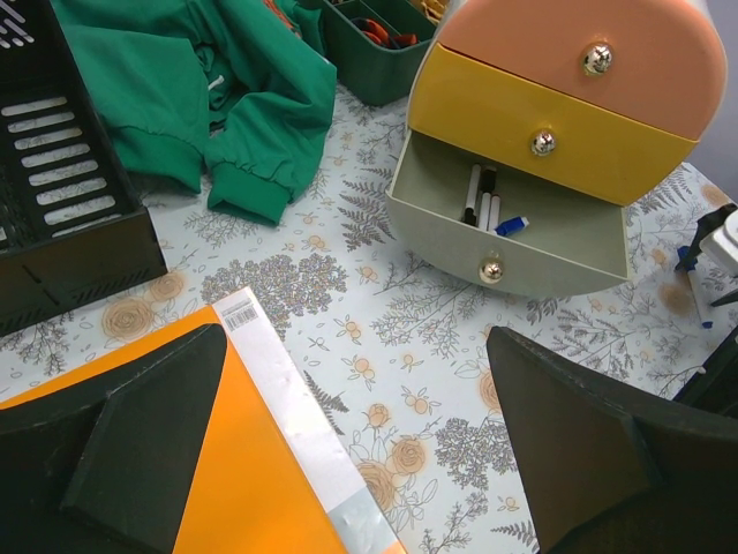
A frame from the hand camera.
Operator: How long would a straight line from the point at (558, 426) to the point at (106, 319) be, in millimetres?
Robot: 366 millimetres or so.
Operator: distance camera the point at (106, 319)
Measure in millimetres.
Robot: Approximately 366 millimetres.
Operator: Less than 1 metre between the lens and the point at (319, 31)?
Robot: Yes.
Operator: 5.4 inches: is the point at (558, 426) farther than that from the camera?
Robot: No.
